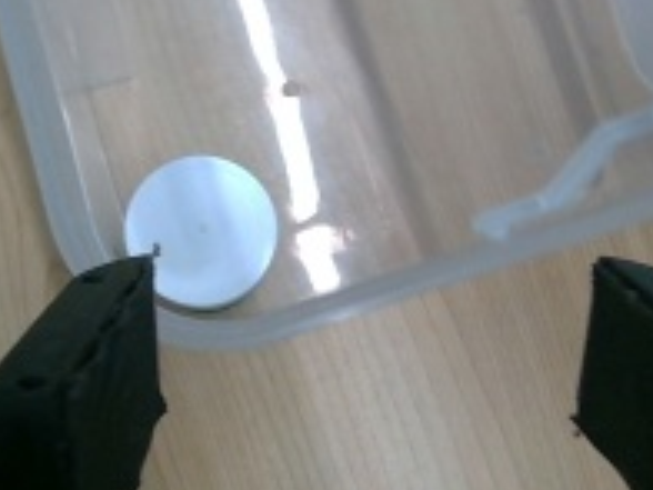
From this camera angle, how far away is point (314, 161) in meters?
0.25

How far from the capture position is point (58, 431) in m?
0.07

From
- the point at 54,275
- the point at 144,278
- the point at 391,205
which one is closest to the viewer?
the point at 144,278

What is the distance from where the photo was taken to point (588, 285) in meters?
0.26

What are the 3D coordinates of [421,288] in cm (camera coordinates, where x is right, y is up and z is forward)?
(3.3, -1.5, 25.4)

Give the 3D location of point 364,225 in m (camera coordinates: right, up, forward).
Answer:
(0.013, 0.007, 0.254)

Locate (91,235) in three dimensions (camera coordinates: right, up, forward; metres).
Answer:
(-0.078, 0.003, 0.238)

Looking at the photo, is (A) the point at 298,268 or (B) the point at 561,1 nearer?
(A) the point at 298,268

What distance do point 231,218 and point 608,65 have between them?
168mm

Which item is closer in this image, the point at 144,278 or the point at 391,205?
the point at 144,278

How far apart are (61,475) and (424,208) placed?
0.20m

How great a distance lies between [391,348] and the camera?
0.25 m

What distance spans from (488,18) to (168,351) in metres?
0.17

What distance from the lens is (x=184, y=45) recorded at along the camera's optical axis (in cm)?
25.2

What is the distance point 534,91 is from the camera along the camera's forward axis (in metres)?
0.27

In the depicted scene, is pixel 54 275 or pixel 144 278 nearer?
pixel 144 278

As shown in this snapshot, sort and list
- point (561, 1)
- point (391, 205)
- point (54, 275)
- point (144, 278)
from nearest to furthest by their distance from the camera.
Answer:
1. point (144, 278)
2. point (54, 275)
3. point (391, 205)
4. point (561, 1)

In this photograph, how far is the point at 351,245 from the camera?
0.25 metres

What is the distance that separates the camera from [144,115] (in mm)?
247

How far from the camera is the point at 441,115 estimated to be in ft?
0.87

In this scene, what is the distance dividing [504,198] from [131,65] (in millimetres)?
140

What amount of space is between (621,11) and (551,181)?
0.246 feet

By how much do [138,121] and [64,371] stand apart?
7.42 inches
